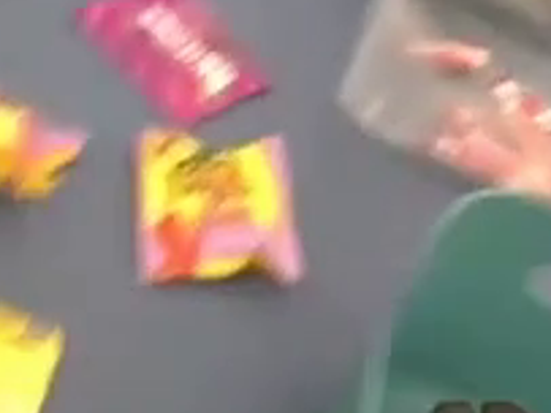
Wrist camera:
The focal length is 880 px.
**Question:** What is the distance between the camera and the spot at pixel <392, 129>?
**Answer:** 495 millimeters.

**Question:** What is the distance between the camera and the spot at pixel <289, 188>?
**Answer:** 447 millimeters.

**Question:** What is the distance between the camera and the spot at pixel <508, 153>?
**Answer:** 493 millimeters.

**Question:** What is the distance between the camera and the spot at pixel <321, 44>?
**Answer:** 529 millimeters.

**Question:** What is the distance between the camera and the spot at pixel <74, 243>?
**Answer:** 376 millimeters.

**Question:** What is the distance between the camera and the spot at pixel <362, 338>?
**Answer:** 407 millimeters.

